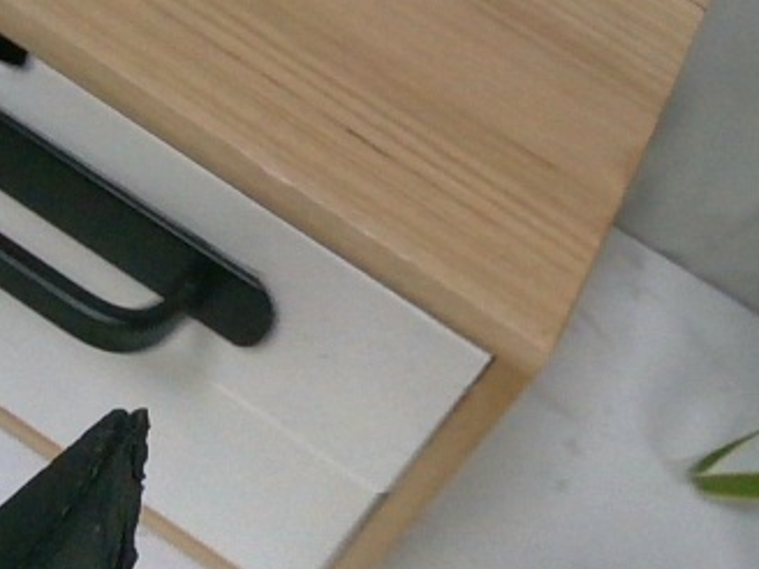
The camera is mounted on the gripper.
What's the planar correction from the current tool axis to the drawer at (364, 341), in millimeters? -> left by 20 / down by 83
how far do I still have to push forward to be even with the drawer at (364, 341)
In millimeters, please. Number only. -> 118
